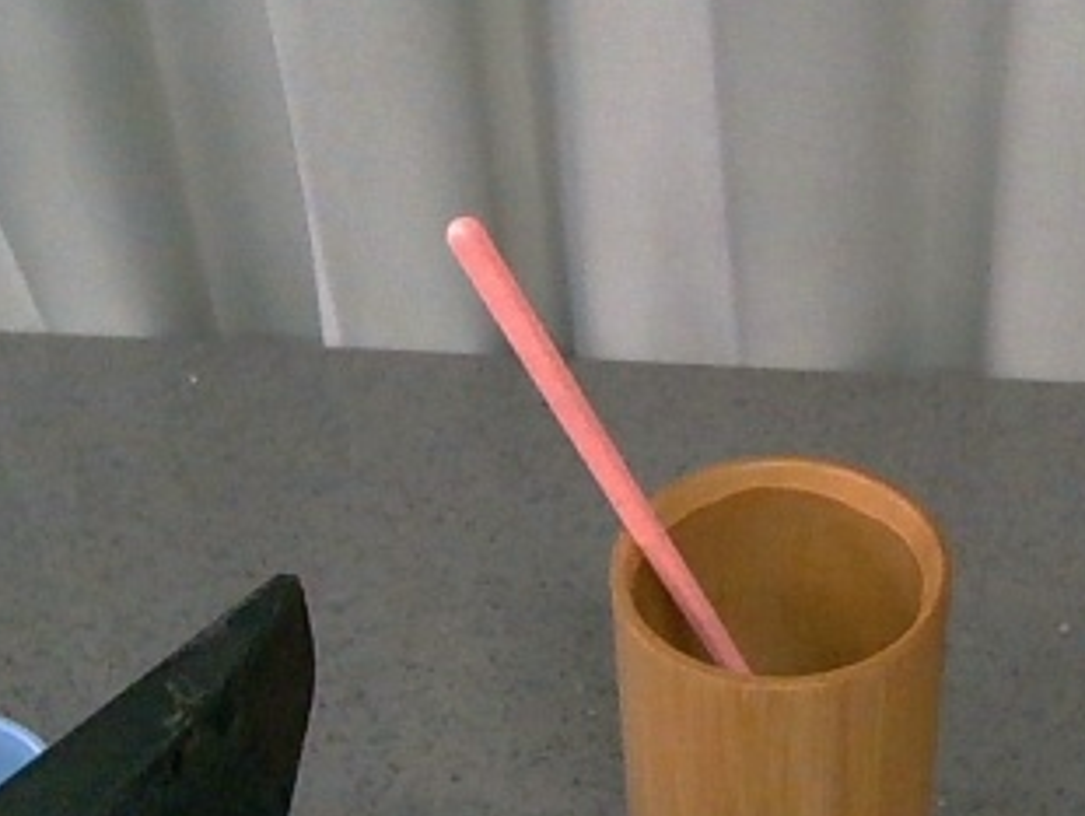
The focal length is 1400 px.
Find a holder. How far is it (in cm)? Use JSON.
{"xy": [782, 747], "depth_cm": 30.2}
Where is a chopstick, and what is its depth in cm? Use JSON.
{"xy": [582, 422], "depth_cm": 32.0}
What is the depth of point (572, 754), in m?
0.442
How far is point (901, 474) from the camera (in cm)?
56.9
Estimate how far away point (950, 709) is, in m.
0.459
